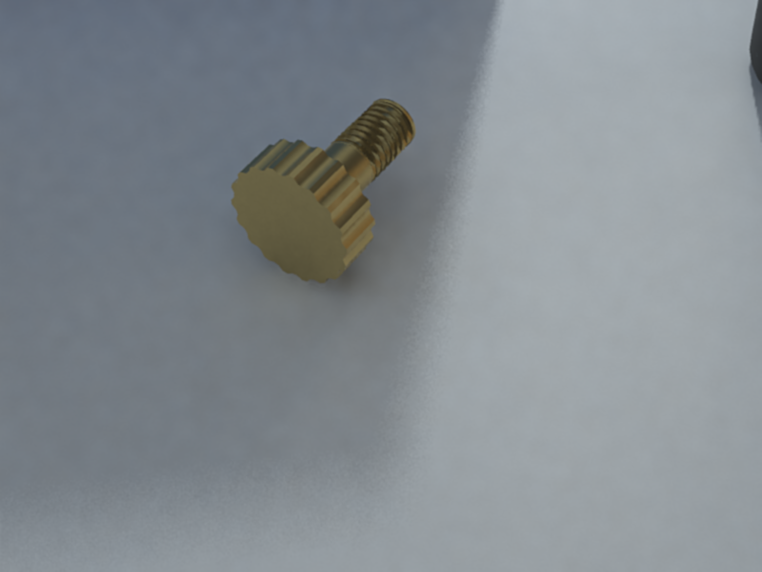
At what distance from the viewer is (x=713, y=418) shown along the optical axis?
380 millimetres

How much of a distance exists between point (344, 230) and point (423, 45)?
117mm

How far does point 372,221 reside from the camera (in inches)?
15.83

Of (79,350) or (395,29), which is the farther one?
(395,29)

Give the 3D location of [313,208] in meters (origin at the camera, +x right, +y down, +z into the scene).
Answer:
(-0.017, -0.020, 0.392)

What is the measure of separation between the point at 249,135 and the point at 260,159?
6.3cm

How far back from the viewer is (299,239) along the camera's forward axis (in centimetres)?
40.5

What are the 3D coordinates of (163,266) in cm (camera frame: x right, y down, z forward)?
(-6.1, -0.5, 42.1)

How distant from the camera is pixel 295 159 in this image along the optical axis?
395 mm

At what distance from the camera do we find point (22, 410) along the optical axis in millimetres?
387

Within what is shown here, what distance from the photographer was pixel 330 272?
40.6cm

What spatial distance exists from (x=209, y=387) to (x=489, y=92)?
14.1 centimetres

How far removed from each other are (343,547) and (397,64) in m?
0.182

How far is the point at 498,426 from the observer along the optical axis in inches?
14.96

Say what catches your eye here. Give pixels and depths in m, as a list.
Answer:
- bolt [320,194]: 0.390 m

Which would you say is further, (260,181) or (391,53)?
(391,53)

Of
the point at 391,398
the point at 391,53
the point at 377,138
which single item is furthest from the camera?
the point at 391,53

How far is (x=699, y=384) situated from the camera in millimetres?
388
